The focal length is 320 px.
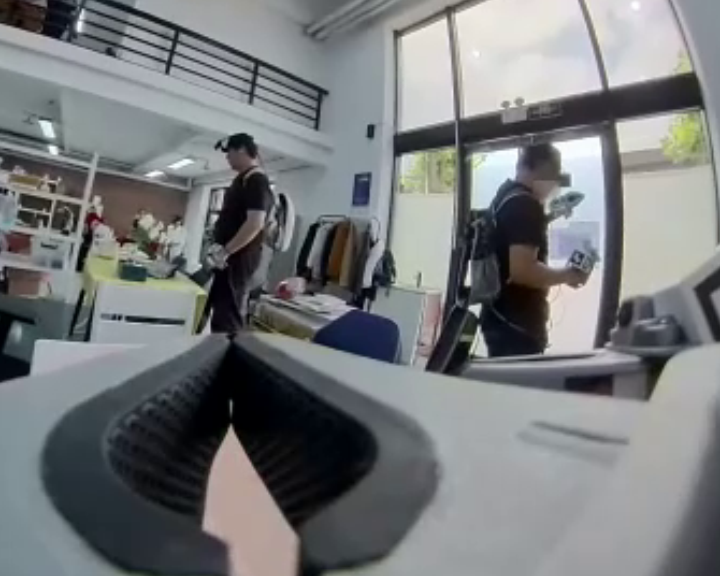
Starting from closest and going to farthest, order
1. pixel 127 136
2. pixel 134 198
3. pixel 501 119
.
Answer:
pixel 501 119 < pixel 127 136 < pixel 134 198

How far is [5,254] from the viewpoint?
82.09 inches

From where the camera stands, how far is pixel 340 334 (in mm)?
1575

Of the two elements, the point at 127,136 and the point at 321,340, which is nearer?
the point at 321,340

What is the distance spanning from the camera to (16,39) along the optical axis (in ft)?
4.013

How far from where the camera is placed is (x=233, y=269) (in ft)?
6.733

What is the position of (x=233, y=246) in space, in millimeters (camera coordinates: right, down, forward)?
(-772, -237, 1914)

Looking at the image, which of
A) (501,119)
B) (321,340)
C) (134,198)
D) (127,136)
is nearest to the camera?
(321,340)

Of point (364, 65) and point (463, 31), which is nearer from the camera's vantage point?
point (463, 31)

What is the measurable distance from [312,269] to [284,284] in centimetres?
57.6

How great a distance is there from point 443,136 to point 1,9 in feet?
19.190

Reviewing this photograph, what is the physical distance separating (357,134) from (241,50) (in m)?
2.162

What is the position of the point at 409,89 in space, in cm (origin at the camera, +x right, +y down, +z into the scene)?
(89.2, -273.6, 425.2)

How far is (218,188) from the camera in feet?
22.100

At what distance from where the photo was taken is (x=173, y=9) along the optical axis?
8.942ft

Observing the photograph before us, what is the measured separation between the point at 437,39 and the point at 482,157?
193.5 centimetres

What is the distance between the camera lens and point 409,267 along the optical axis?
171.51 inches

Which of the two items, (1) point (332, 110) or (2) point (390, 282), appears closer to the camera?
(2) point (390, 282)

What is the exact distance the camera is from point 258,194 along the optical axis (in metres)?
1.935

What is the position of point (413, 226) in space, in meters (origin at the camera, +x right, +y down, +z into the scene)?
(0.706, -0.758, 4.335)

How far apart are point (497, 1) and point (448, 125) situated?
1858 millimetres

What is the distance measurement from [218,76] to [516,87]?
3.892 meters

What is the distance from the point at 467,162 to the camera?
3834mm
